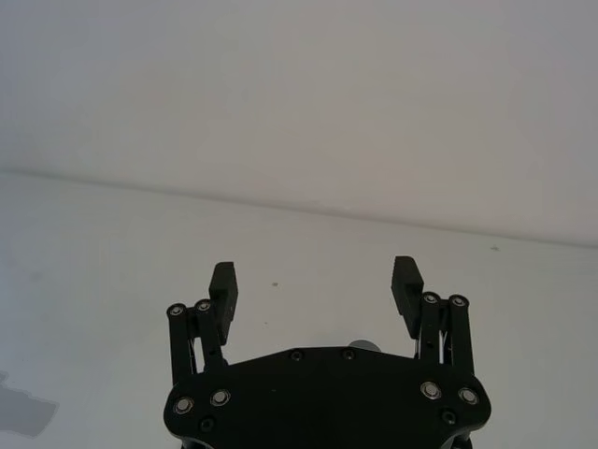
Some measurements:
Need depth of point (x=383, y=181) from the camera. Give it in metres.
0.445
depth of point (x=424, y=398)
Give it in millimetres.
101
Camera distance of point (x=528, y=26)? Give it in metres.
0.334
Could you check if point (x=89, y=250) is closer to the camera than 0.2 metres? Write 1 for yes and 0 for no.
0
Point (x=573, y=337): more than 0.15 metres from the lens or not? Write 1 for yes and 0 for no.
1
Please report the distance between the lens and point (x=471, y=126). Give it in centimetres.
39.0
